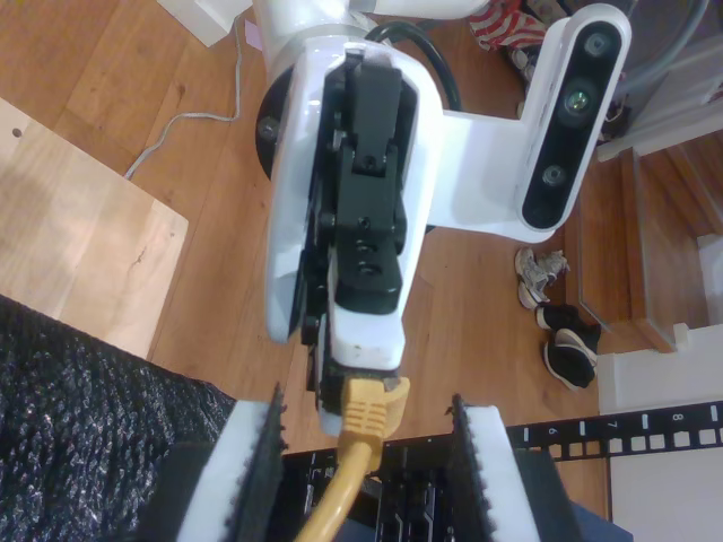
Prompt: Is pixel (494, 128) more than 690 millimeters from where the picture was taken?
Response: no

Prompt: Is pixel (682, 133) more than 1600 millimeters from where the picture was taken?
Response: yes

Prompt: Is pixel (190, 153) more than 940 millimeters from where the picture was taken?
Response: yes

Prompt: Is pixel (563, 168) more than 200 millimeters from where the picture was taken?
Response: yes

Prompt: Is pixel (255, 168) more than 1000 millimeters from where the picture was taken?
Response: yes

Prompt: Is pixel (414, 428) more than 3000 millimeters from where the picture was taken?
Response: no

